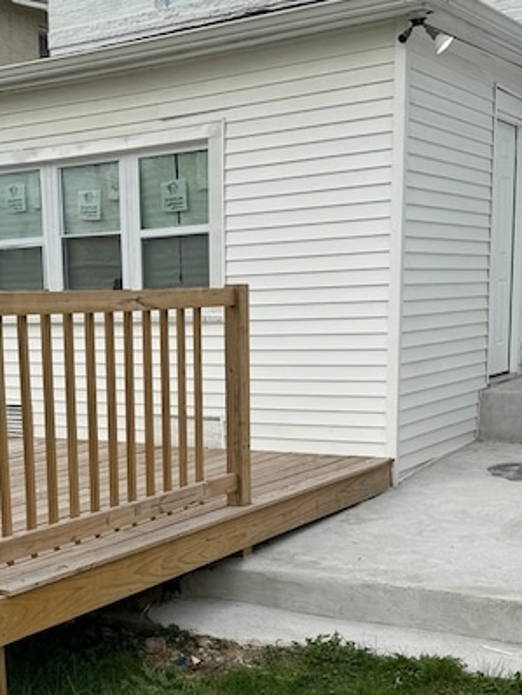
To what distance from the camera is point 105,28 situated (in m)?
10.4

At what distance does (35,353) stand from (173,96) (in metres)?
2.04

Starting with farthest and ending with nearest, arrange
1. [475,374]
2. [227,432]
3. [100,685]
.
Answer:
1. [475,374]
2. [227,432]
3. [100,685]

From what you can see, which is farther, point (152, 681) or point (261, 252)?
point (261, 252)

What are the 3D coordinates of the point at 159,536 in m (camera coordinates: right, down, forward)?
(-0.40, 0.76, 4.08)

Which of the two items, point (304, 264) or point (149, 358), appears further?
point (304, 264)

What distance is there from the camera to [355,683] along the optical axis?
3.70 m

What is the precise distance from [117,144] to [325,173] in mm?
1562

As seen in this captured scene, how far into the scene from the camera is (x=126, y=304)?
3871mm

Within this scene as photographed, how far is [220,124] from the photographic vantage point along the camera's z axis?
671 centimetres

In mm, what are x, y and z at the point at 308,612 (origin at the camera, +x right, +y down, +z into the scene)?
(208, 1153, 4460)

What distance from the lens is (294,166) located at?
6498mm

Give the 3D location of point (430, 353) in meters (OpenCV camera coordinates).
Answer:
(1.03, 0.05, 6.57)

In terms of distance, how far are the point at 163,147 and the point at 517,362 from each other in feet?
10.4

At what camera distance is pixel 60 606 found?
3.54m

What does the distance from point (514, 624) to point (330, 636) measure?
0.71 metres

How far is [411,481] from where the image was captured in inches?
246

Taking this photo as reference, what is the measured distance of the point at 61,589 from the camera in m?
3.54

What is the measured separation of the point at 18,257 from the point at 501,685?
5227mm

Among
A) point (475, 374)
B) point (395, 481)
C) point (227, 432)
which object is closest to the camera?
point (227, 432)

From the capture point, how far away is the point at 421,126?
20.7 ft

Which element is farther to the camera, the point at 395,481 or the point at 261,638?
the point at 395,481

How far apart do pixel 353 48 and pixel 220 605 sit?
11.0 feet
